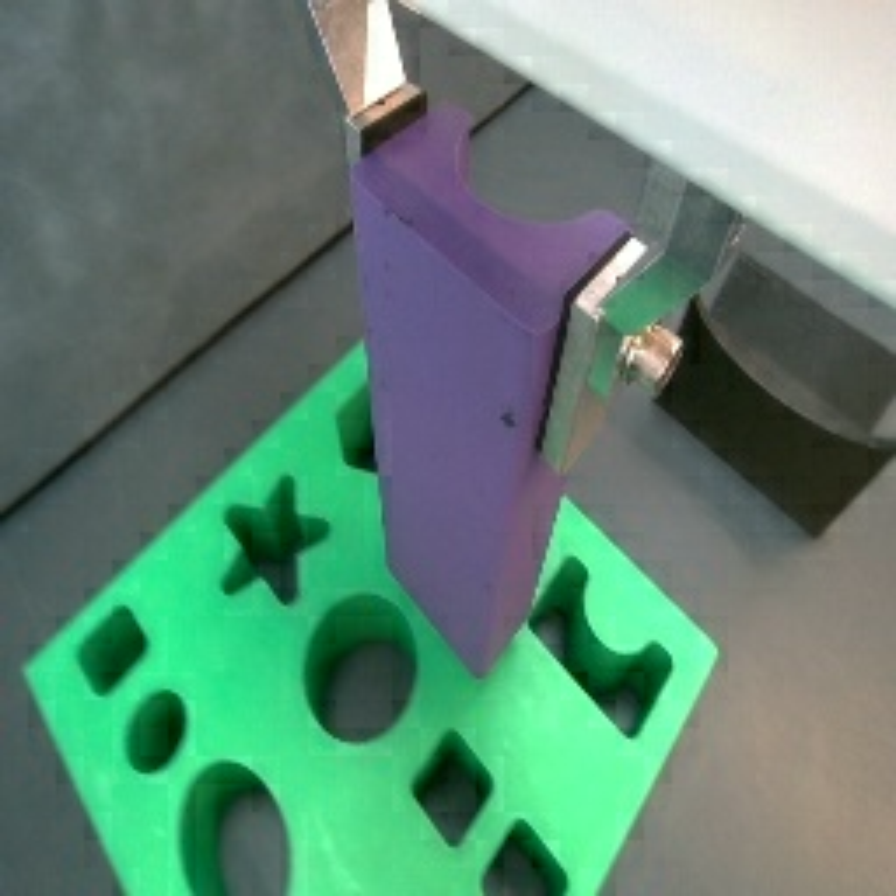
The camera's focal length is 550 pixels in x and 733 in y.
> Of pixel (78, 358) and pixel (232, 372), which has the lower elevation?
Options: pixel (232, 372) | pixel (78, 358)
pixel (232, 372)
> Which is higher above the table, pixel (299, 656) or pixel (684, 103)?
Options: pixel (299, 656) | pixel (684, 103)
pixel (684, 103)
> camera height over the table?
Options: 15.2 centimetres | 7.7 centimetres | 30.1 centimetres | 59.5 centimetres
30.1 centimetres
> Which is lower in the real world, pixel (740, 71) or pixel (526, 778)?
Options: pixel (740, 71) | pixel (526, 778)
pixel (526, 778)
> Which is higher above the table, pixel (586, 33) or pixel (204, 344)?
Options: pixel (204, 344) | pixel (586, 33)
pixel (586, 33)
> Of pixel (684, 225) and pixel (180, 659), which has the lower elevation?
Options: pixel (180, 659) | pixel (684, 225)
pixel (180, 659)
